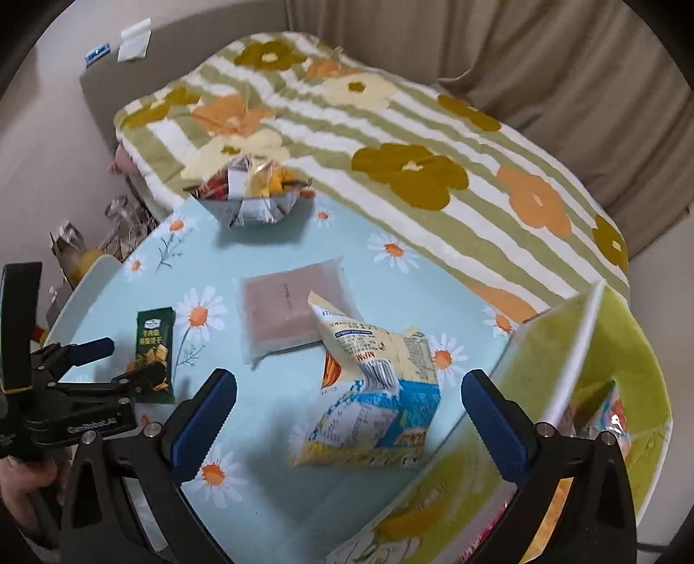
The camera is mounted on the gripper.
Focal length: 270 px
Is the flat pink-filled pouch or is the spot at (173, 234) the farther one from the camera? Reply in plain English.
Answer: I'd go with the spot at (173, 234).
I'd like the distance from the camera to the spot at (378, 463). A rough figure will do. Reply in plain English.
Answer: Around 17 centimeters.
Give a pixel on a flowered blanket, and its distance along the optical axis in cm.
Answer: (412, 143), 65 centimeters
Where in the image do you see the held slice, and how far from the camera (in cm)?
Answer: I can't spot any held slice.
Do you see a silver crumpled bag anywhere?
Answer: yes
